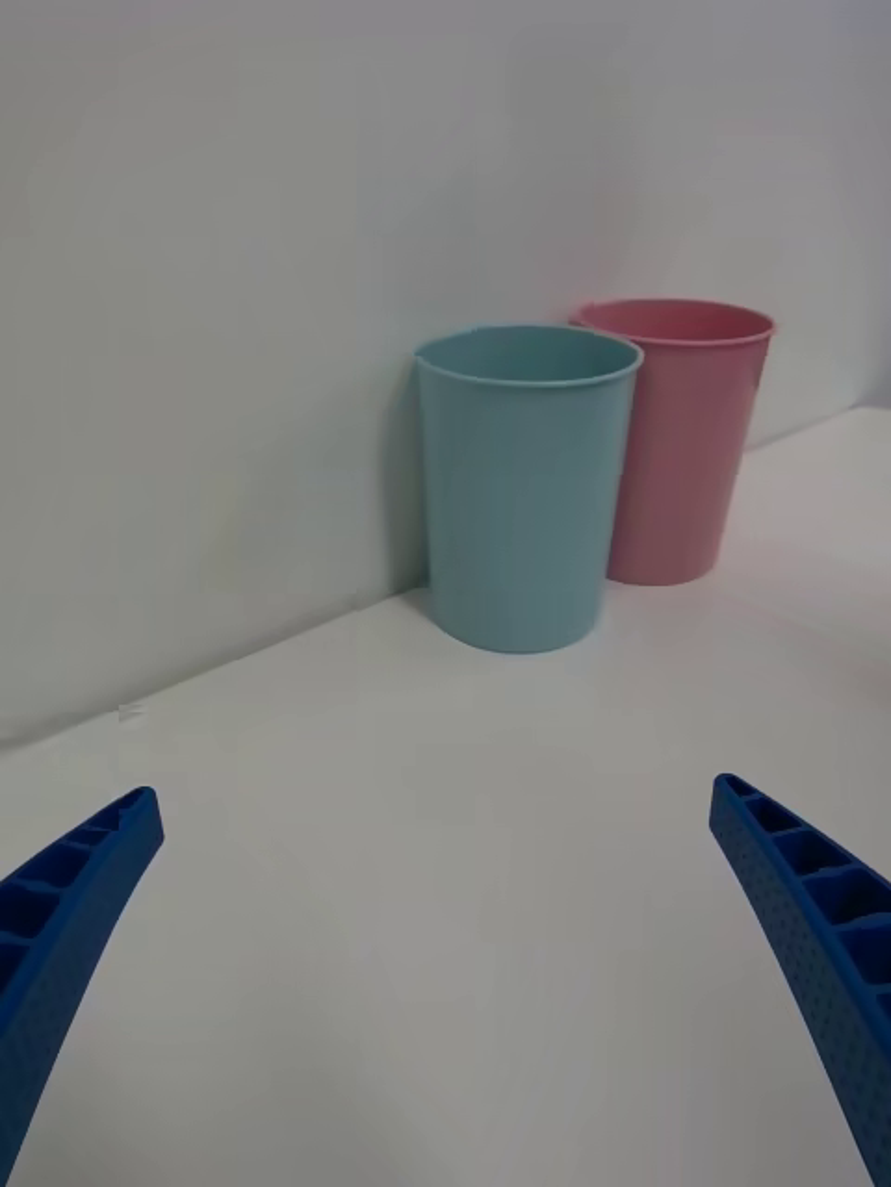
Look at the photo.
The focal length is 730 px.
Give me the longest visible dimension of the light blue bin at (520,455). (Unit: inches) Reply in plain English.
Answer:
Around 10.4 inches, longest side.
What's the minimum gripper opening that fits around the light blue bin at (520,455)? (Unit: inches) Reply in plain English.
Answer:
Around 5.7 inches across.
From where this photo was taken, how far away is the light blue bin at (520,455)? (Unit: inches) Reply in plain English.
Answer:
I'd estimate 19.6 inches.
